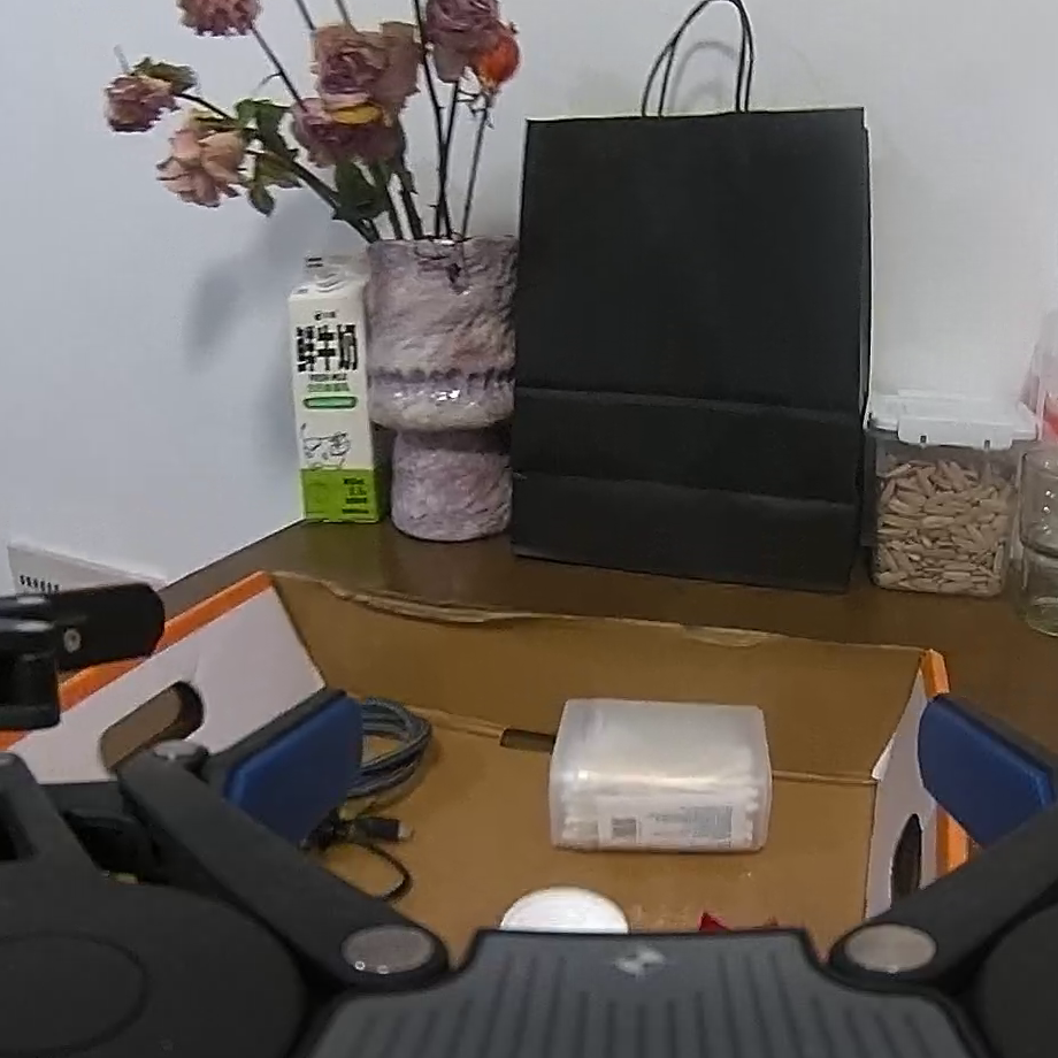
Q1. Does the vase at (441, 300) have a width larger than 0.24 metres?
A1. No.

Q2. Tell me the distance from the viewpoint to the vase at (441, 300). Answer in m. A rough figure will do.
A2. 0.62 metres.

